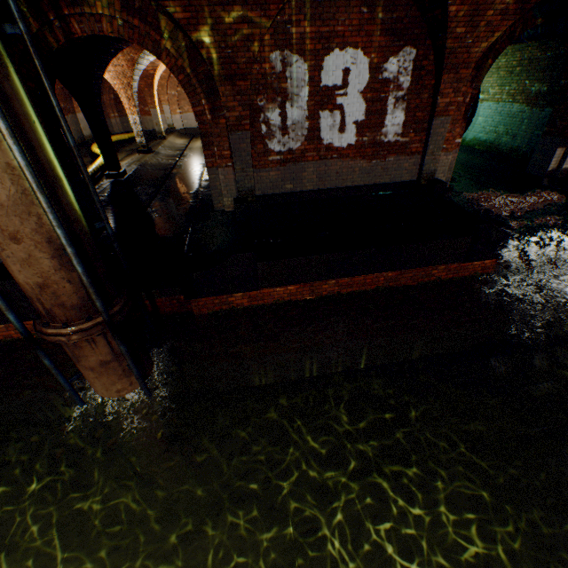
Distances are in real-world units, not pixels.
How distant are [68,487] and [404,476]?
8.50m

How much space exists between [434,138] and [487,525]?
927 centimetres

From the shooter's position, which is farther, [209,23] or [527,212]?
[527,212]

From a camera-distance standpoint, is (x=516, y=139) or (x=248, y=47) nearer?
(x=248, y=47)

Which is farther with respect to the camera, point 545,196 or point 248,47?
point 545,196

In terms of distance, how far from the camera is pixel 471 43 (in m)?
6.00

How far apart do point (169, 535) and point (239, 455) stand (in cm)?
215

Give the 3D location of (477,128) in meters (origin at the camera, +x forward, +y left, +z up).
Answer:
(11.71, -7.96, 6.42)

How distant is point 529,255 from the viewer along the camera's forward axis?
7609 millimetres

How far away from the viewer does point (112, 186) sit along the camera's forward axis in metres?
10.4

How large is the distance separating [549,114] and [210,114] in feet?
34.4

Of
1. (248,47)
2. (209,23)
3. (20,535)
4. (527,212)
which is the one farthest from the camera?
(527,212)

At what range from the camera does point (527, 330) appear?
9227mm

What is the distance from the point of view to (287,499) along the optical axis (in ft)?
22.8

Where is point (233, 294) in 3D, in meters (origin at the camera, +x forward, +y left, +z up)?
(6.51, 1.15, -0.23)

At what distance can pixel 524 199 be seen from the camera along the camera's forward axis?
28.4ft

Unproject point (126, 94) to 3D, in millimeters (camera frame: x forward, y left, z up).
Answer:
(13797, 7653, 9205)

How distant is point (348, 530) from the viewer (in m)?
6.53

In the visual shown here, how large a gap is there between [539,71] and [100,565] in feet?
58.6

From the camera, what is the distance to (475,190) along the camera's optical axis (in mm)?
9789

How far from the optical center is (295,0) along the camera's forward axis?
218 inches

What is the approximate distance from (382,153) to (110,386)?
26.3ft

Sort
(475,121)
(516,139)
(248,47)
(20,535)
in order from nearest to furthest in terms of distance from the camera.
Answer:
1. (248,47)
2. (20,535)
3. (516,139)
4. (475,121)
